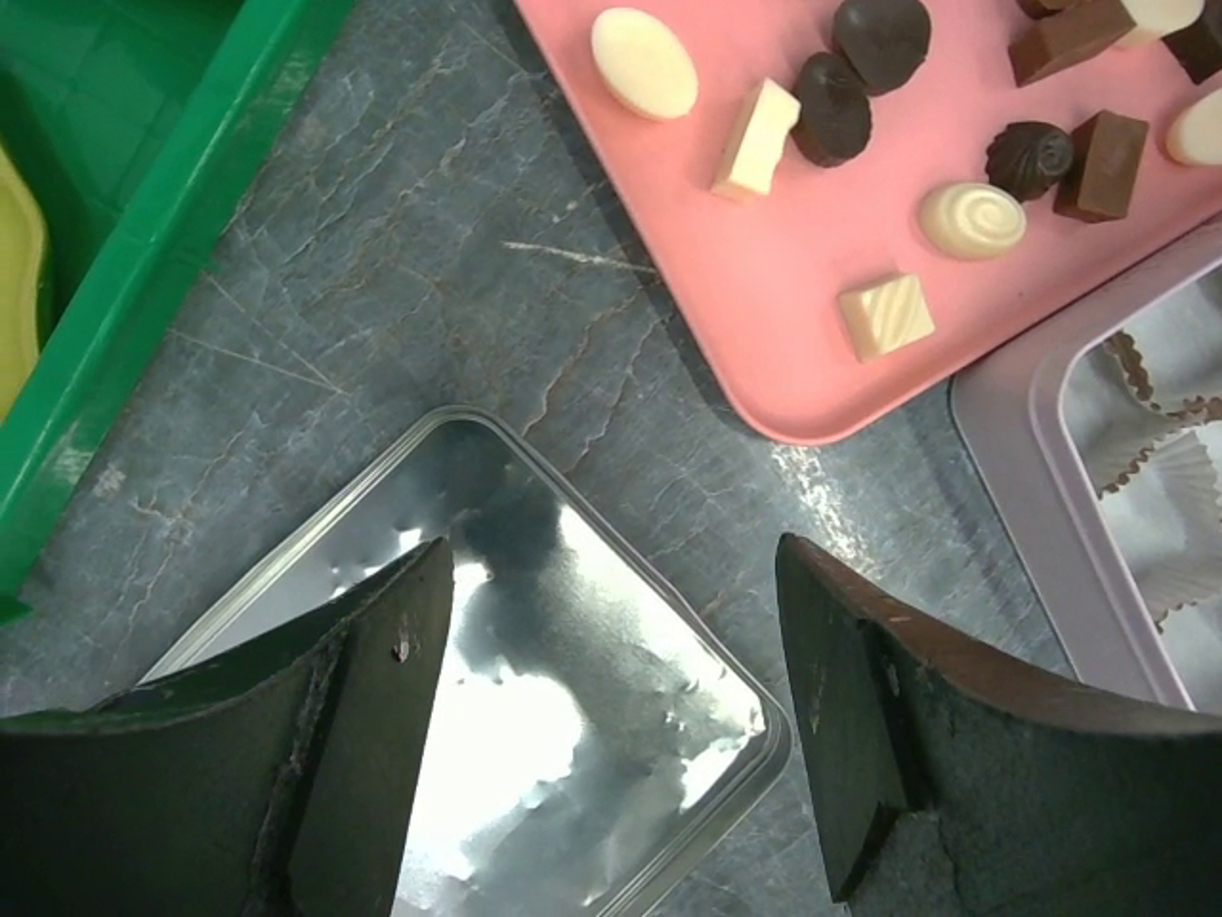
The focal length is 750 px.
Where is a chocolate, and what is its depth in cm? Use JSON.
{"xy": [970, 220], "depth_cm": 26.4}
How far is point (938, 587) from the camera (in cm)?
29.3
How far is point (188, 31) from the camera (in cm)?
23.5
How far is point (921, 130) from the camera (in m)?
0.27
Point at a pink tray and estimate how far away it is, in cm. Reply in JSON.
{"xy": [726, 306], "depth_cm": 26.6}
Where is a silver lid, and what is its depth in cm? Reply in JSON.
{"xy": [573, 688], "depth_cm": 27.3}
